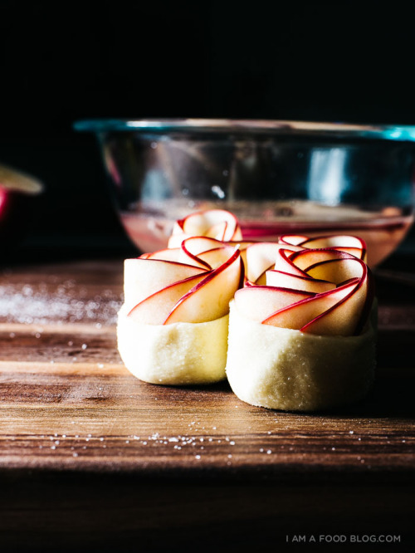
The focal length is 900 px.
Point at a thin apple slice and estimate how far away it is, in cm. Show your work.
Pixel: (320, 308)
Opposite edges: (262, 322), (362, 305)
Span in the image = sqrt((362 - 262)**2 + (322 - 305)**2) = 101 px
True span ~ 4.0 cm
Distance from the camera = focal length * true span / span in the image = 900 * 4.0 / 101 = 35.6 cm
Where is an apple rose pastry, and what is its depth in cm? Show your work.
Pixel: (304, 325)
Opposite edges: (284, 408), (322, 237)
Span in the image = sqrt((322 - 284)**2 + (408 - 237)**2) = 175 px
True span ~ 7.1 cm
Distance from the camera = focal length * true span / span in the image = 900 * 7.1 / 175 = 36.5 cm
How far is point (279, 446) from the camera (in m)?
0.338
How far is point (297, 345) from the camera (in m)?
0.357
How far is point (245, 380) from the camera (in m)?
0.370
